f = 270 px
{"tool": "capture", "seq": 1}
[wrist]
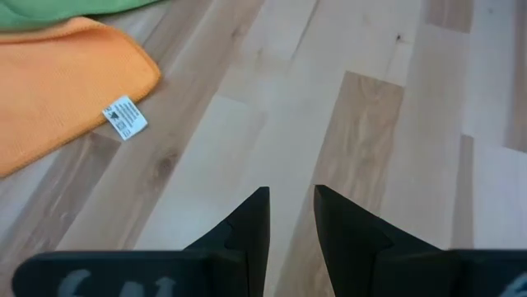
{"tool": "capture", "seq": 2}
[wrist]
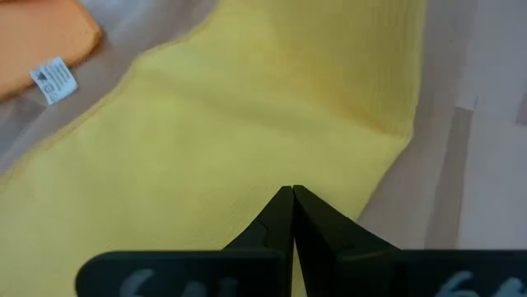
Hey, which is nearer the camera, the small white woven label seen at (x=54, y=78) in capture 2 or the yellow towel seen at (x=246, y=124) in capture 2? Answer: The yellow towel.
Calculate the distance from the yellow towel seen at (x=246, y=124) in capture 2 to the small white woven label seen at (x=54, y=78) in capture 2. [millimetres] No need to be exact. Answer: Around 133 millimetres, point to point.
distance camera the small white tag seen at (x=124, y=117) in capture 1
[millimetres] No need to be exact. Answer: 189 millimetres from the camera.
